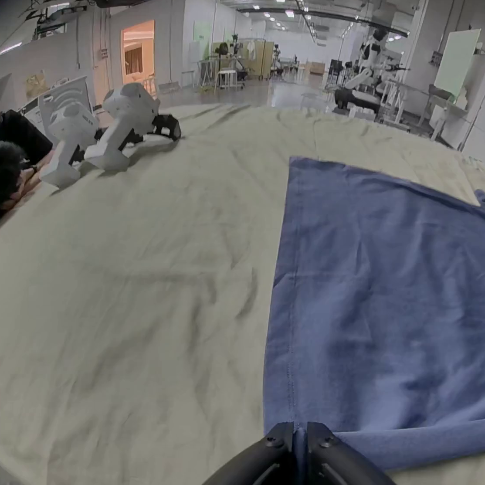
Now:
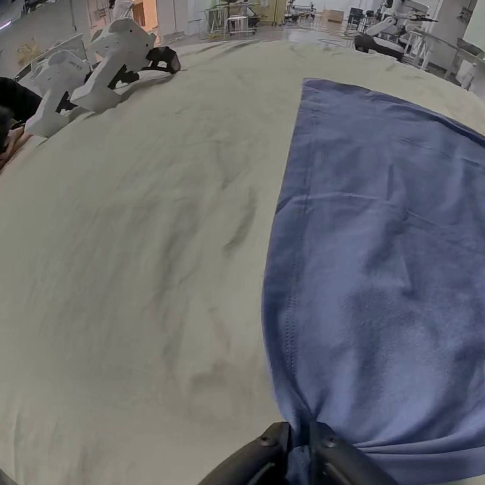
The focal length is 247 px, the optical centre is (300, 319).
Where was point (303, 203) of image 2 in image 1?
[293, 279]
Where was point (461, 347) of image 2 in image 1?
[414, 380]
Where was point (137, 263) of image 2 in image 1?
[170, 324]
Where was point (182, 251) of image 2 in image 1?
[205, 317]
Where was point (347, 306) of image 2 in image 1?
[324, 356]
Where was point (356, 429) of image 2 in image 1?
hidden
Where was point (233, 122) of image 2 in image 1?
[234, 204]
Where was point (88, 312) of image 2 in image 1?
[131, 359]
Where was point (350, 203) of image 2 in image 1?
[326, 278]
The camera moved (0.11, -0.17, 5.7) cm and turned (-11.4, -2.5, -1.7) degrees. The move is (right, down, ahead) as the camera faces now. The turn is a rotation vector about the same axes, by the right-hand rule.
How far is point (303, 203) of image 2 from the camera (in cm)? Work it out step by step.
Match in image 1: (293, 279)
Lens distortion: too large to triangulate
Depth by eye ≈ 14.9 cm
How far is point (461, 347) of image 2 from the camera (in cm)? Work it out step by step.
Match in image 1: (414, 380)
Lens distortion: too large to triangulate
Depth by eye ≈ 12.6 cm
